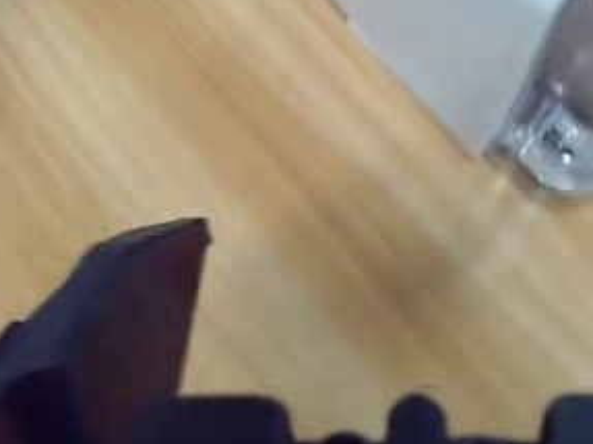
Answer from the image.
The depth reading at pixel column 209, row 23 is 410 millimetres.
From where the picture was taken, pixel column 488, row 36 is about 279 millimetres away.
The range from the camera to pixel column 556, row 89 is 274 millimetres.
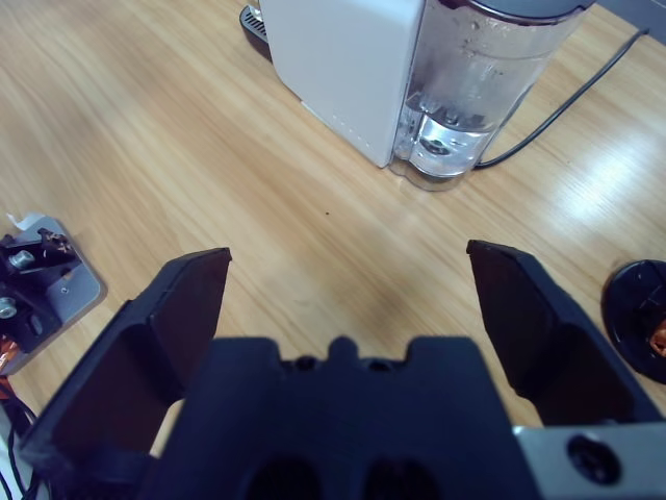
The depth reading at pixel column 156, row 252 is 289 millimetres.
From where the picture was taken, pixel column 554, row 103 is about 347 millimetres away.
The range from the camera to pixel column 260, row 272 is 283 millimetres.
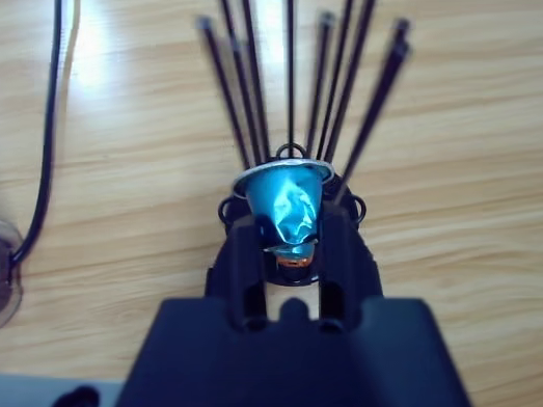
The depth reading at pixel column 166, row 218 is 264 millimetres.
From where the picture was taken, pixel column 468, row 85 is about 306 millimetres away.
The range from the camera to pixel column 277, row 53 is 320 millimetres.
